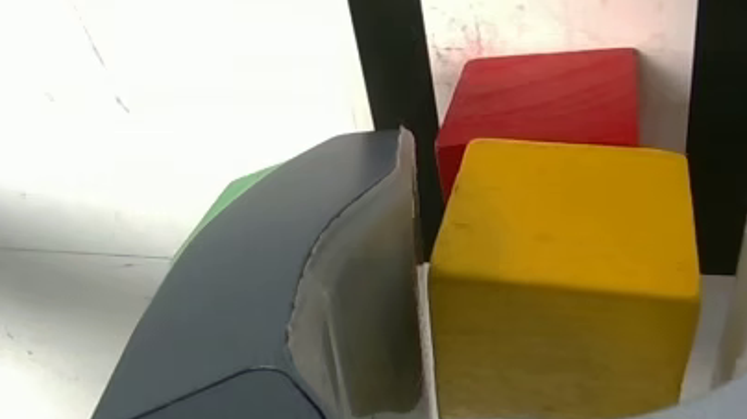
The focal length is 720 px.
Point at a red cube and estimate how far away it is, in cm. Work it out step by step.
Pixel: (546, 98)
Endpoints: (439, 137), (641, 75)
Size in pixels = √((641 − 439)² + (137 − 75)²) = 211 px
Real size ≈ 4.6 cm
Distance from the camera = focal length × real size ÷ size in pixels = 720 × 4.6 ÷ 211 = 15.7 cm
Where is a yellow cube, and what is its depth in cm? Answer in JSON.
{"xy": [568, 275], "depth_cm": 10.9}
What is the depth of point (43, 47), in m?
0.21
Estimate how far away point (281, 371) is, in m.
0.07
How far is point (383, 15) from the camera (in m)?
0.17
